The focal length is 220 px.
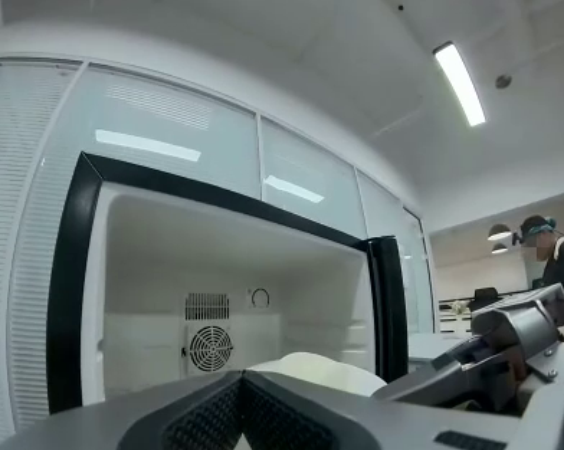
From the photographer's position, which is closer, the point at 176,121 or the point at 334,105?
the point at 176,121

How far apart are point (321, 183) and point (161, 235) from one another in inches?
60.25

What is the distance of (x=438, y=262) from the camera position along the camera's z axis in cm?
326.7

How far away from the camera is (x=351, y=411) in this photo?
58 mm

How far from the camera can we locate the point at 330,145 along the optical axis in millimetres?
1928

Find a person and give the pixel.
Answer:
(558, 256)

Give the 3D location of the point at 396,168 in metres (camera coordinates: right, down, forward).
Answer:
(1.639, -0.832, 3.069)

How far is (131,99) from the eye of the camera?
888 millimetres

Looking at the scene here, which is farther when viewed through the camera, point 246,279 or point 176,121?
point 176,121

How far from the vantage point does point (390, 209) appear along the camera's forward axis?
2452mm

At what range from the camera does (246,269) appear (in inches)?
14.26

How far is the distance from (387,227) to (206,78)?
2062 millimetres

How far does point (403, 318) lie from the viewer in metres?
0.310

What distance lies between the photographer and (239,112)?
1341 mm

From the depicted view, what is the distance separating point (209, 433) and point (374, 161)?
287.7cm

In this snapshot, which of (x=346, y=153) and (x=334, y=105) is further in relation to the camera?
(x=334, y=105)

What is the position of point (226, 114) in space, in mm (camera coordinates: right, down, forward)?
(-314, -688, 1264)

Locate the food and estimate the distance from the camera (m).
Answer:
(317,371), 0.154 m

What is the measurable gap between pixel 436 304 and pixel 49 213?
163.46 inches
